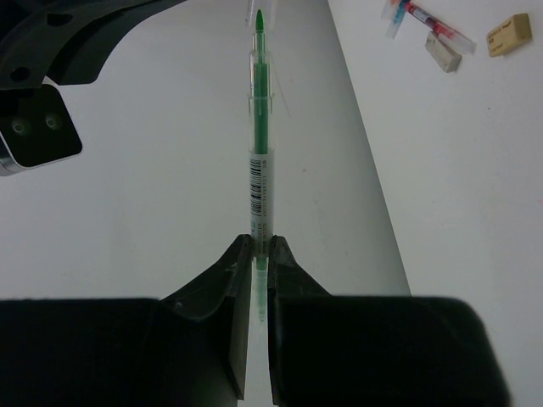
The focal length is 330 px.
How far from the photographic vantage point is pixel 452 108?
0.385m

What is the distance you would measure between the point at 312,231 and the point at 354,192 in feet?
0.421

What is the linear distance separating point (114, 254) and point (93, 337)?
789mm

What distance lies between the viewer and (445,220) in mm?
451

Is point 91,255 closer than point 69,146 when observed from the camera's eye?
No

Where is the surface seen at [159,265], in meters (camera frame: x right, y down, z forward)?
(-0.252, 0.129, 0.733)

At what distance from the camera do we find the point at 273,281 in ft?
0.305

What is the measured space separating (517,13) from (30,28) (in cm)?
34.4

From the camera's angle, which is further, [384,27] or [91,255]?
[91,255]

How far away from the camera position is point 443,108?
0.402 m

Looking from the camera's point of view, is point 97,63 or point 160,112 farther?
point 160,112

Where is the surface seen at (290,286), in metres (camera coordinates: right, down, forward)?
(0.005, 0.021, 0.089)

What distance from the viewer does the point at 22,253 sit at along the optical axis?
0.747m

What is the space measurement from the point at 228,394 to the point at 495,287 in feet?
1.315

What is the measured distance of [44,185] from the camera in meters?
0.768

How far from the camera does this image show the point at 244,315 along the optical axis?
11.1 cm

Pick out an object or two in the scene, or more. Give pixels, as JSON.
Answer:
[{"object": "clear plastic barrel", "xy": [260, 144]}]

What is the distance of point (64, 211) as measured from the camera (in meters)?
0.757
